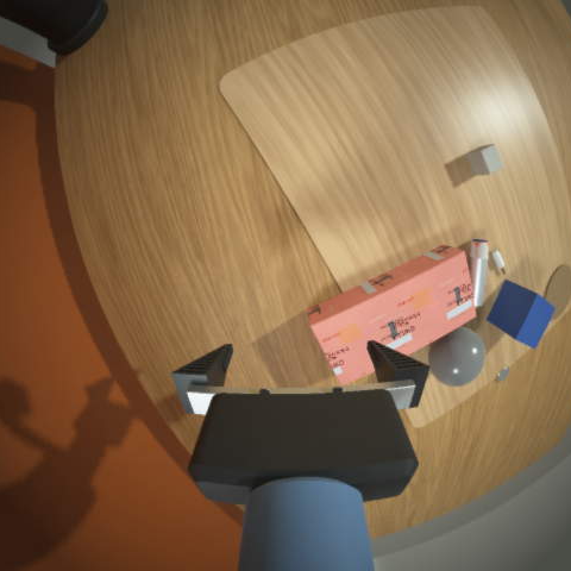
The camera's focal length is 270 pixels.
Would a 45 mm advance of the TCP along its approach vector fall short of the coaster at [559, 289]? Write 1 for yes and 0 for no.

1

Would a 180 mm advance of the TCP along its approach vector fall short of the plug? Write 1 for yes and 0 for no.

0

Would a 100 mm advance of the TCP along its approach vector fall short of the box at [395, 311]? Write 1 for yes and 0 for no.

0

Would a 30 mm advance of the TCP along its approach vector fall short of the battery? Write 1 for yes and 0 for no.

1

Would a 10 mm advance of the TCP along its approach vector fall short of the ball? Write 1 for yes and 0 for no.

1

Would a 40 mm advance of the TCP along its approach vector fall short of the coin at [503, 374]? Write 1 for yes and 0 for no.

1

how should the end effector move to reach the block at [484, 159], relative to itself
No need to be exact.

right by 180 mm, then up by 144 mm, then forward by 76 mm

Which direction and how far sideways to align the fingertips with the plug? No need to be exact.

right by 227 mm

